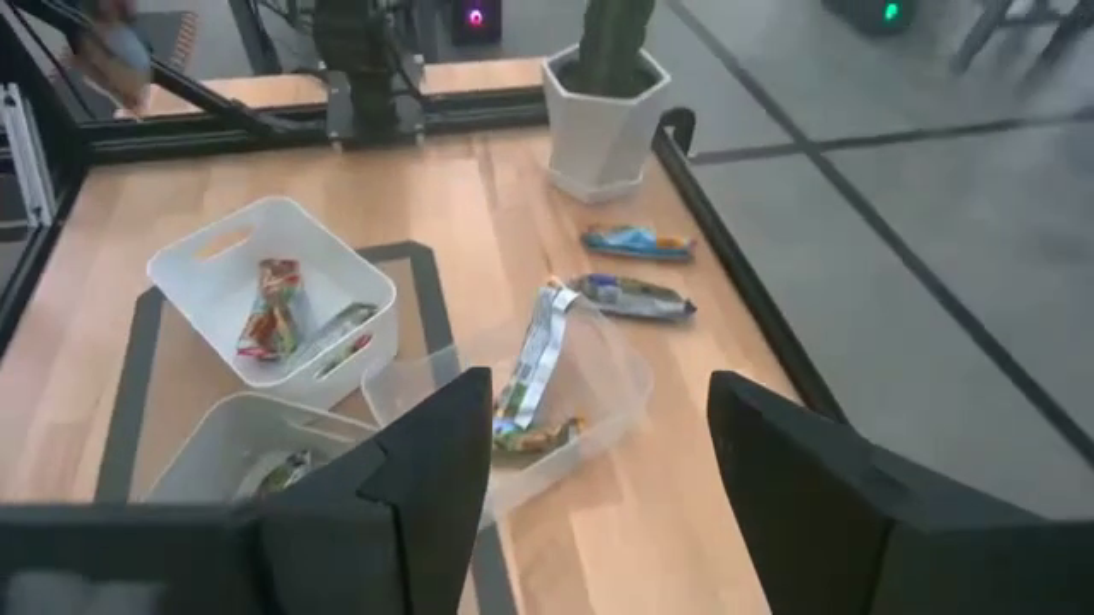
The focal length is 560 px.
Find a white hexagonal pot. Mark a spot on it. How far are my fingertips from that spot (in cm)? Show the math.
Where the fingertips would meet: at (599, 398), depth ≈ 10.9 cm
White hexagonal pot: at (602, 127), depth ≈ 59.8 cm
Ahead = object depth - fingertip depth = 59.8 - 10.9 = 48.9 cm
Right of the fingertips ≈ 5.1 cm
Down from the fingertips ≈ -21.0 cm
Distance = sqrt(ahead^2 + right^2 + down^2) = sqrt(48.9^2 + 5.1^2 + (-21.0)^2) = 53.5 cm
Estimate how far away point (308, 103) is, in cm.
75.6
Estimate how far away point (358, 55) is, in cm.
65.0
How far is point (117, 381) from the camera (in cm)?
49.5
